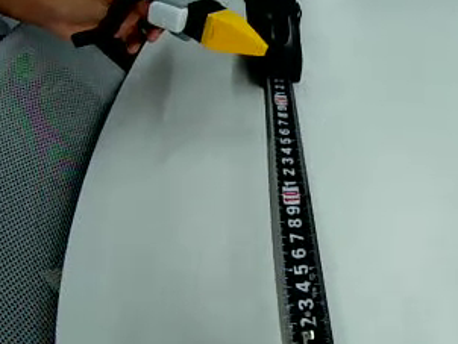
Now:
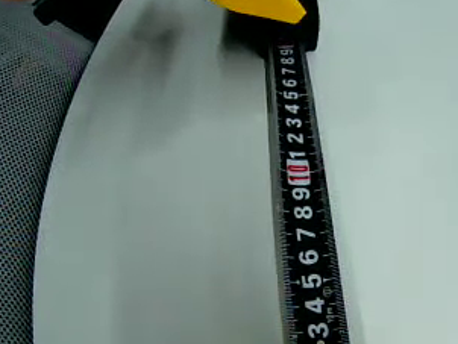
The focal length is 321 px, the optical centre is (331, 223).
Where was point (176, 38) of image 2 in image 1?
[196, 69]
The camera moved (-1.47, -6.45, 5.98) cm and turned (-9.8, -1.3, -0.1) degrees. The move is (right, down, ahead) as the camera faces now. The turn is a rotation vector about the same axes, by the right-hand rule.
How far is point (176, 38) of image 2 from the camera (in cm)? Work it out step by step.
Same point in image 1: (196, 69)
Lens distortion: too large to triangulate
Estimated depth ≈ 19.8 cm
